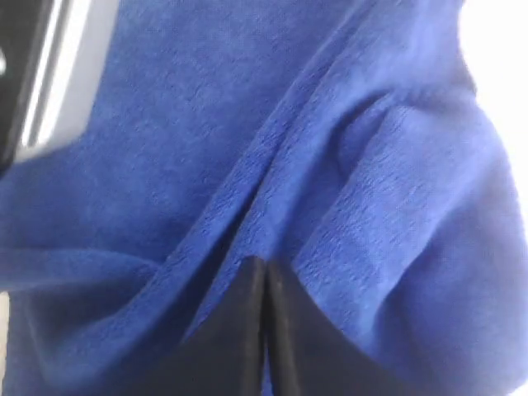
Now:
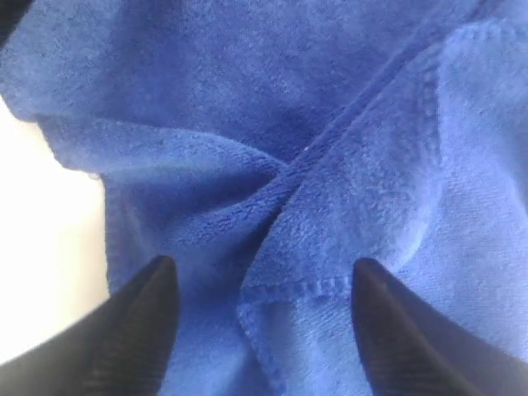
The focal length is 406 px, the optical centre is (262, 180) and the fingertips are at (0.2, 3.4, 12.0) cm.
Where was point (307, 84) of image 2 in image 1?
[185, 194]
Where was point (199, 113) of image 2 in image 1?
[90, 232]
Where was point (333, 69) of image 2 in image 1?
[206, 178]
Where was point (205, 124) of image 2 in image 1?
[96, 241]
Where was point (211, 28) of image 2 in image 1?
[96, 157]
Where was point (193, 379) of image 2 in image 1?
out of view
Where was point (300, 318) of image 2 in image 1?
out of view
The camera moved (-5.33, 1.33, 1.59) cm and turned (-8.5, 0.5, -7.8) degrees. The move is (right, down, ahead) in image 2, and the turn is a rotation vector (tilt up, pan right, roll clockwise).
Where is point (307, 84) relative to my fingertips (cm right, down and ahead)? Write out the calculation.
Same point in image 1: (185, 194)
Lens distortion: small
Corrected for the turn = (185, 194) rotated by (8.5, -0.5, 7.8) degrees = (184, 123)
Parallax in x = 184 - 307 = -123 px
Pixels from centre = 184 - 262 = -78 px
Depth = (focal length * move right - pixels from centre * move ahead) / parallax = (406 * (-5.33) - (-78) * 1.59) / (-123) = (-2163.98 - (-124.02)) / (-123) = -2039.96 / (-123) = 16.6 cm
Right of the camera = (x - centre x) * depth / focal length = (307 - 262) * 16.6 / 406 = 1.8 cm
Down from the camera = (y - centre y) * depth / focal length = (84 - 180) * 16.6 / 406 = -3.9 cm
Offset = (right, down, depth) - fingertips = (1.8, -3.9, 16.6) - (0.2, 3.4, 12.0) = (1.6, -7.3, 4.6) cm
Is that point where the fingertips would close? no
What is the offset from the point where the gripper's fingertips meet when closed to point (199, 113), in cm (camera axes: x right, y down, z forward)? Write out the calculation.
Same point in image 1: (90, 232)
Lens distortion: small
Corrected for the turn = (90, 232) rotated by (8.5, -0.5, 7.8) degrees = (85, 148)
Parallax in x = 85 - 199 = -114 px
Pixels from centre = 85 - 262 = -177 px
Depth = (focal length * move right - pixels from centre * move ahead) / parallax = (406 * (-5.33) - (-177) * 1.59) / (-114) = (-2163.98 - (-281.43)) / (-114) = -1882.55 / (-114) = 16.5 cm
Right of the camera = (x - centre x) * depth / focal length = (199 - 262) * 16.5 / 406 = -2.6 cm
Down from the camera = (y - centre y) * depth / focal length = (113 - 180) * 16.5 / 406 = -2.7 cm
Offset = (right, down, depth) - fingertips = (-2.6, -2.7, 16.5) - (0.2, 3.4, 12.0) = (-2.8, -6.1, 4.5) cm
Is that point where the fingertips would close? no
